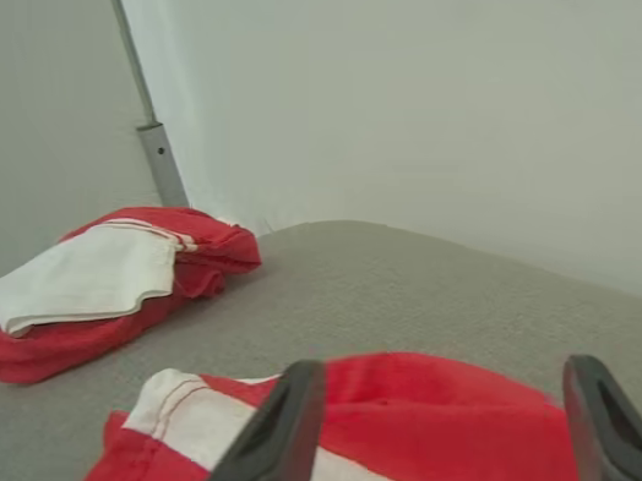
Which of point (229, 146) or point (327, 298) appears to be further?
point (229, 146)

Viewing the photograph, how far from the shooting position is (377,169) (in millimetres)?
744

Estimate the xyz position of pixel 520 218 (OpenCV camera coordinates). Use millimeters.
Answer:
(198, -24, 592)

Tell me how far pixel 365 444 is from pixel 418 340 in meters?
0.134

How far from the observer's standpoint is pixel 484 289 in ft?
1.292

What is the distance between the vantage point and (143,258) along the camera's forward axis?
417 mm

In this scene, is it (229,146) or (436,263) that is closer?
(436,263)

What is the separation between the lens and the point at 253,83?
2.925 ft

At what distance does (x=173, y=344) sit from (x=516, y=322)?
8.26 inches

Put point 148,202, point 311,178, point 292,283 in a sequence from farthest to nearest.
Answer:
point 148,202 → point 311,178 → point 292,283

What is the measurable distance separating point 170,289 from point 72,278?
60 millimetres

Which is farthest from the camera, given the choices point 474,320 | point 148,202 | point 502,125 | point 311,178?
point 148,202

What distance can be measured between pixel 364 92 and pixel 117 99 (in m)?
0.498

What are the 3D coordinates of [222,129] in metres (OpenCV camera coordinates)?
(-0.141, -0.165, 0.997)

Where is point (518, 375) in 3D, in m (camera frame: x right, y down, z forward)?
(0.098, 0.067, 0.288)

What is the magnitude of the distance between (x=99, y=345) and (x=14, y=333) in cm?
4.5

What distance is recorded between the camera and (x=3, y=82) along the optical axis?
0.977 meters

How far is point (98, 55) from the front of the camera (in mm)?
1041

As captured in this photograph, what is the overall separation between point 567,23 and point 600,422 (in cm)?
49.3

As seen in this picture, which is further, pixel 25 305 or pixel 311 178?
pixel 311 178

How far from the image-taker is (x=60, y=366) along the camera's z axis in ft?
1.308

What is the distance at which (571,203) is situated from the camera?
0.537m

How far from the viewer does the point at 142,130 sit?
1083 millimetres
